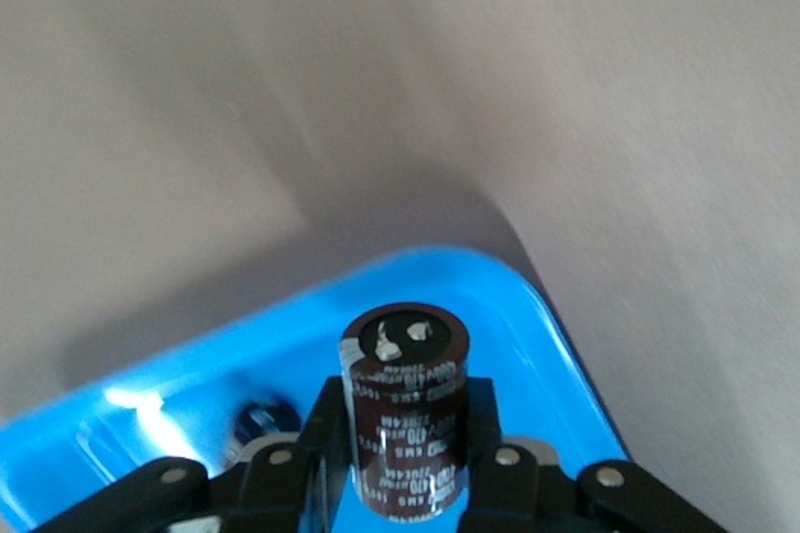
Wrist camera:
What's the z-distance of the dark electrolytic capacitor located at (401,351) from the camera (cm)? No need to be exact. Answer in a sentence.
The distance between the lens and the dark electrolytic capacitor located at (401,351) is 13 cm.
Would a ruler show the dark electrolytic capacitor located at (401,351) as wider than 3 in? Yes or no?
no
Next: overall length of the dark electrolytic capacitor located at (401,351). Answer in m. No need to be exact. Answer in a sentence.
In the real world, the longest dimension of the dark electrolytic capacitor located at (401,351) is about 0.05 m.
